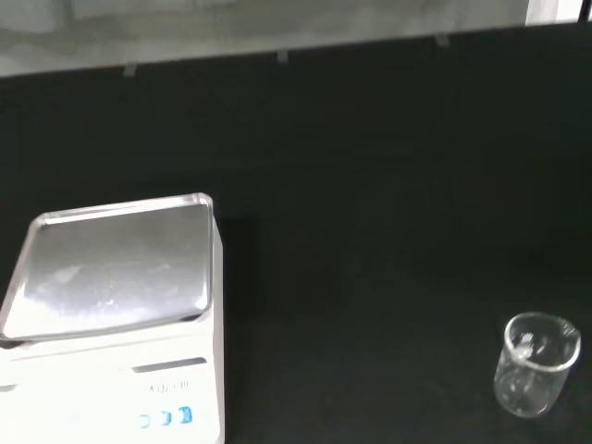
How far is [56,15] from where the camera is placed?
43.13 inches

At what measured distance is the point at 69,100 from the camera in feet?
2.938

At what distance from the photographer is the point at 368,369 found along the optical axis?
507 millimetres

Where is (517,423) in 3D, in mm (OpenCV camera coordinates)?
(177, 163, 463)

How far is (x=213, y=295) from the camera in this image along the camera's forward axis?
51.2cm

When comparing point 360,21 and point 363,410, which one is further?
point 360,21

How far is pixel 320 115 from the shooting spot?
81.7 cm

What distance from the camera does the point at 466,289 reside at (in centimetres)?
56.6

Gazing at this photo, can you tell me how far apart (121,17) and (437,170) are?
0.736m

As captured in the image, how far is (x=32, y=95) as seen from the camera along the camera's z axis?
0.914 meters

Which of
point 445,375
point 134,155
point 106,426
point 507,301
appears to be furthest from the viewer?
point 134,155

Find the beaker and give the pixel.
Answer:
(536, 364)

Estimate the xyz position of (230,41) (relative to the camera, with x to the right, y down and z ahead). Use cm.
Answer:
(-13.8, -37.0, 115.5)

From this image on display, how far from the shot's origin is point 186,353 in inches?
18.75

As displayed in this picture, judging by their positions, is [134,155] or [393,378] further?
[134,155]

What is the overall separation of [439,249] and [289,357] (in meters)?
0.205

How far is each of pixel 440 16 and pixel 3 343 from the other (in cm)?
102.3

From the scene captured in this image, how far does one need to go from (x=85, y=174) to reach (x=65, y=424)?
387 millimetres
